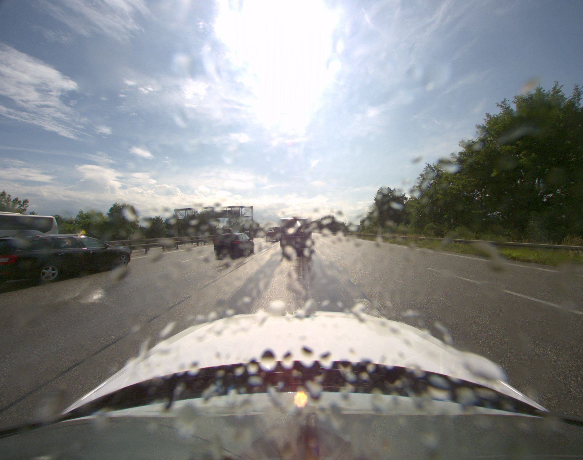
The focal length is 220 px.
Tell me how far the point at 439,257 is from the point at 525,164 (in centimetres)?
712

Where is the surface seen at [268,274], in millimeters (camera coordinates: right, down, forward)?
(-943, 1583, 7648)

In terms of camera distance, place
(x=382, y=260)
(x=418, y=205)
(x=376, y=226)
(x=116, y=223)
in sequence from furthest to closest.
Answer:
(x=116, y=223)
(x=376, y=226)
(x=418, y=205)
(x=382, y=260)

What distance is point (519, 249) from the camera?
10.9 meters

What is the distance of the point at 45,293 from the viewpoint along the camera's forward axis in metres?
5.69

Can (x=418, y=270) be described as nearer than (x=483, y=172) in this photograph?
Yes

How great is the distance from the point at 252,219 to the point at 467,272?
52.2 m

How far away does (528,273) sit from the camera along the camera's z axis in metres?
7.08

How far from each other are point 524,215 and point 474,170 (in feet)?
14.1

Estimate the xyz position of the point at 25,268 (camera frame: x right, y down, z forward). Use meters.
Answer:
(-7.47, 1.07, 6.02)

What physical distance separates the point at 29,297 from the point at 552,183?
23706 millimetres

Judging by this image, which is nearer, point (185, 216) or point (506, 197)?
point (506, 197)

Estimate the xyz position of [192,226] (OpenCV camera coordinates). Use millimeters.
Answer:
(-34469, -750, 73091)

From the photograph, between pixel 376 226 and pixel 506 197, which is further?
pixel 376 226

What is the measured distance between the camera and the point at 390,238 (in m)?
26.1

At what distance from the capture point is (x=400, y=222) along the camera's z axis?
3393 centimetres

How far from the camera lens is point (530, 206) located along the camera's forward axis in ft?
44.7

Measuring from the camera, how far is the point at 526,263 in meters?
9.25

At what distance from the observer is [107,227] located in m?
42.9

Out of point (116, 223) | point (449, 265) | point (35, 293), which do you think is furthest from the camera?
point (116, 223)

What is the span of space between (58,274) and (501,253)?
1813cm

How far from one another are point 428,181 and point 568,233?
15833 millimetres

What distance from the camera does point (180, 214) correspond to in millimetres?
56573
